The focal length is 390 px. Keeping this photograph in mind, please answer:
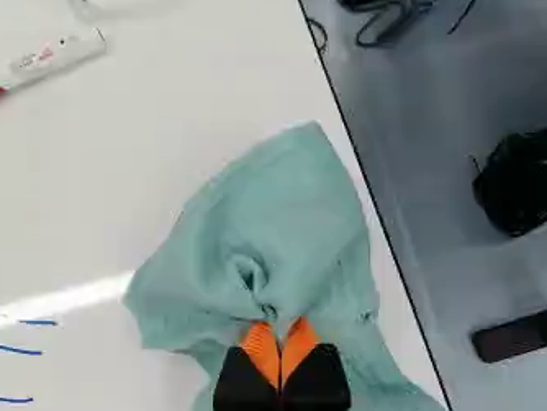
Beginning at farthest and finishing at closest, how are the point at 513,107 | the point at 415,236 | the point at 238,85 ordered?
the point at 513,107 → the point at 415,236 → the point at 238,85

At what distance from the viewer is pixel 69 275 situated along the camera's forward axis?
30.2cm

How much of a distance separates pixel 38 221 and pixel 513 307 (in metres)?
1.15

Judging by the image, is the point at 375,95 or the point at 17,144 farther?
the point at 375,95

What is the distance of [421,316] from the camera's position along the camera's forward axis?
3.398ft

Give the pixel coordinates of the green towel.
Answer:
[287,208]

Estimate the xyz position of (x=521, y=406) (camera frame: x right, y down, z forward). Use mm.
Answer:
(650, 525, 950)

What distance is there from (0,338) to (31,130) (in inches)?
6.71

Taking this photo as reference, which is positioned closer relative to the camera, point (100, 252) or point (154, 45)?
point (100, 252)

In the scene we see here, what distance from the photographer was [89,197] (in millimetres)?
321

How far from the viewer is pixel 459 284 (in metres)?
1.07

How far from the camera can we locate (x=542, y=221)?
104.8 centimetres

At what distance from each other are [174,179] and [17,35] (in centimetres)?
19.5

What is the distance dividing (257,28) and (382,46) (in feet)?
3.49

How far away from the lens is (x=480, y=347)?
97.8 cm

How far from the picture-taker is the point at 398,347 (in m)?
0.28

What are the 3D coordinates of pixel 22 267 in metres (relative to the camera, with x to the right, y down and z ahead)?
(-0.198, 0.050, 0.305)

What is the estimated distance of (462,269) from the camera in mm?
1081
